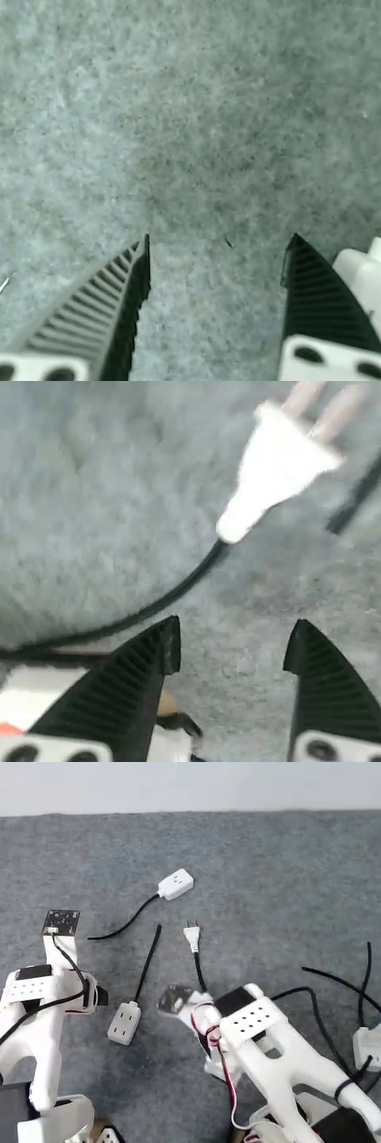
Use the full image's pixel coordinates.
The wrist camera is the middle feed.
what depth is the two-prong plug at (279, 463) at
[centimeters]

Maybe 11.1 cm.

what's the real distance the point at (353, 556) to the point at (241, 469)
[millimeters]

Approximately 52 mm.

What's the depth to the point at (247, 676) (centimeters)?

Somewhere near 17.0 cm.

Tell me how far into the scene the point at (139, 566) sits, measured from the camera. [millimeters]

The point at (139, 566) sits about 138 mm away.

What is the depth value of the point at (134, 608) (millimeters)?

Roughly 151 mm from the viewpoint.

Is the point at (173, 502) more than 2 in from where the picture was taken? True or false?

True

